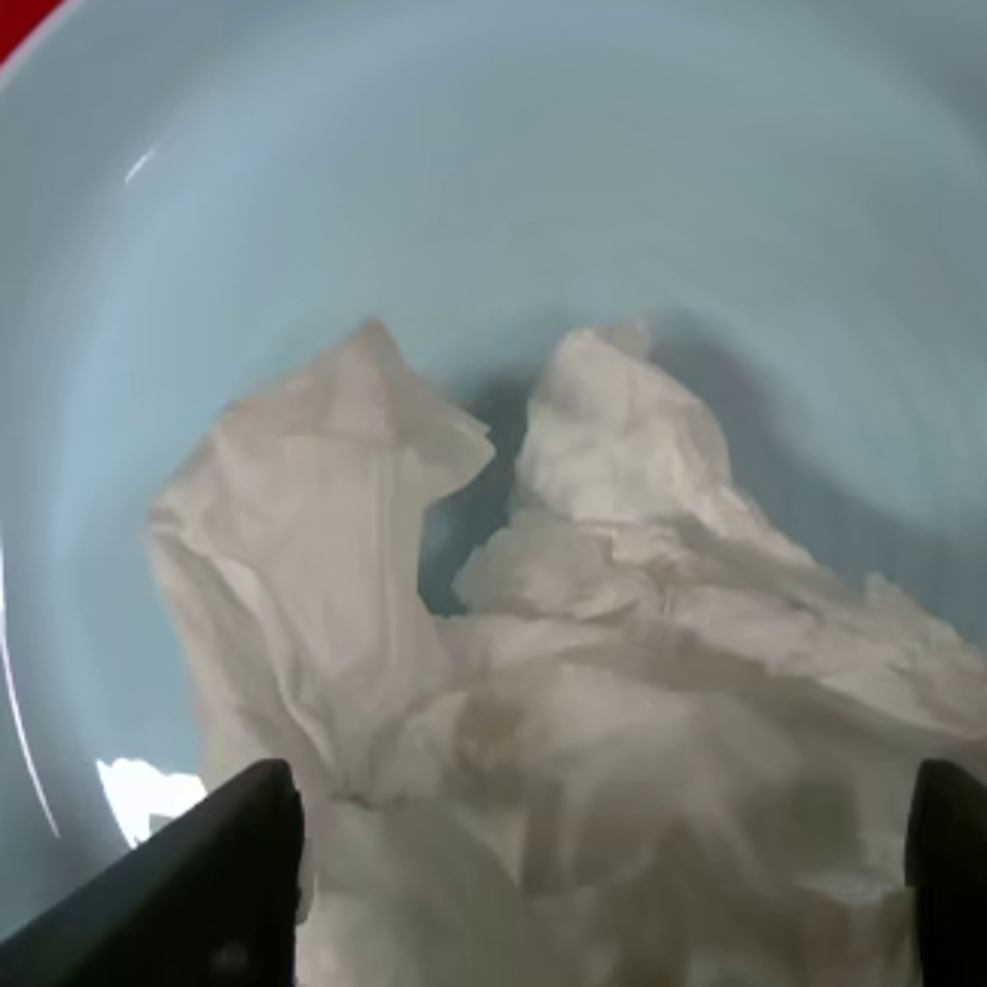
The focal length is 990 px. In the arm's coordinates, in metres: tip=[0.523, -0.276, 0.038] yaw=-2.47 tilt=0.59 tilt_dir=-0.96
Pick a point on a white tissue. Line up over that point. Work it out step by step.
White tissue: pixel (607, 760)
Going straight down, the gripper lands at: (603, 812)
Error right in the picture ≈ -0.001 m
Error up in the picture ≈ 0.006 m
Picture right, in the arm's axes = (cos(yaw), sin(yaw)) = (cos(-2.47), sin(-2.47)) = (-0.783, -0.622)
Picture up, in the arm's axes = (-sin(yaw), cos(yaw)) = (0.622, -0.783)
Move = error right × picture right + error up × picture up = -0.001 × (-0.783, -0.622) + 0.006 × (0.622, -0.783) = (0.005, -0.004) m
Target = tip + move = (0.523, -0.276) + (0.005, -0.004) = (0.528, -0.280) m
Length of the move = √(0.005² + (-0.004)²) = 0.006 m
Already lined up (within 0.02 m)? 0.006 < 0.02, so yes
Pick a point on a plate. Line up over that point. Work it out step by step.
Plate: pixel (817, 138)
Going straight down, the gripper lands at: (603, 812)
Error right in the picture ≈ 0.031 m
Error up in the picture ≈ 0.088 m
Picture right, in the arm's axes = (cos(yaw), sin(yaw)) = (cos(-2.47), sin(-2.47)) = (-0.783, -0.622)
Picture up, in the arm's axes = (-sin(yaw), cos(yaw)) = (0.622, -0.783)
Move = error right × picture right + error up × picture up = 0.031 × (-0.783, -0.622) + 0.088 × (0.622, -0.783) = (0.030, -0.088) m
Target = tip + move = (0.523, -0.276) + (0.030, -0.088) = (0.553, -0.364) m
Length of the move = √(0.030² + (-0.088)²) = 0.093 m
Already lined up (within 0.02 m)? 0.093 ≥ 0.02, so no
